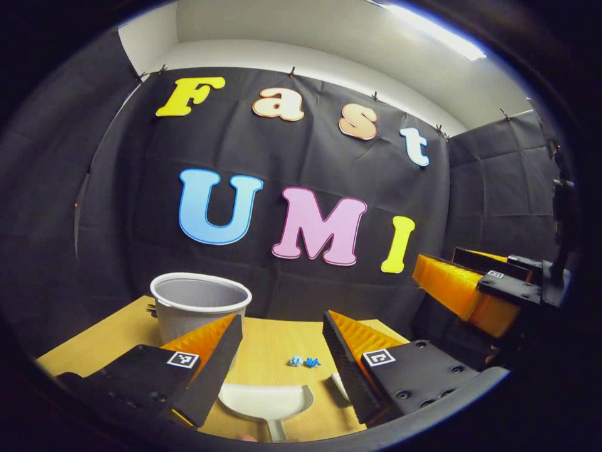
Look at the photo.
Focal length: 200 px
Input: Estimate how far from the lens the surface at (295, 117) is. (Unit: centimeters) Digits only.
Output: 72.3
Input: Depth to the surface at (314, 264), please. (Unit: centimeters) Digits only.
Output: 77.0
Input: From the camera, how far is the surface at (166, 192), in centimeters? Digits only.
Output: 59.5
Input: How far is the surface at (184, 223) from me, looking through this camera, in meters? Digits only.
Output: 0.615
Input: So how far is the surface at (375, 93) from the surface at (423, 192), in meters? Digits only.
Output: 0.686
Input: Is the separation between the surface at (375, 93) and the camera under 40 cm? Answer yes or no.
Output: no
